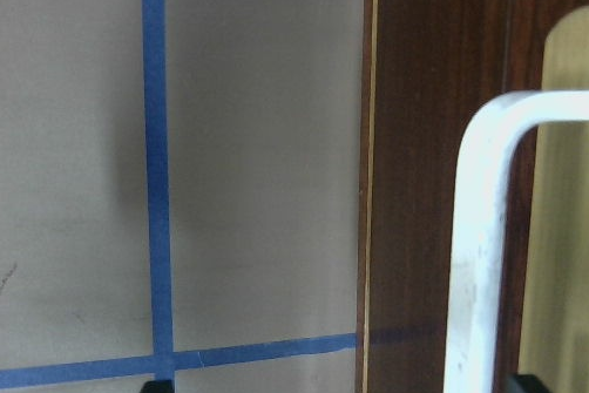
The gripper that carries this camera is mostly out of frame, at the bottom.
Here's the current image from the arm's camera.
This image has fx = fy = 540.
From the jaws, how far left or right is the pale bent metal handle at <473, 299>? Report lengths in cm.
Right by 3.4 centimetres
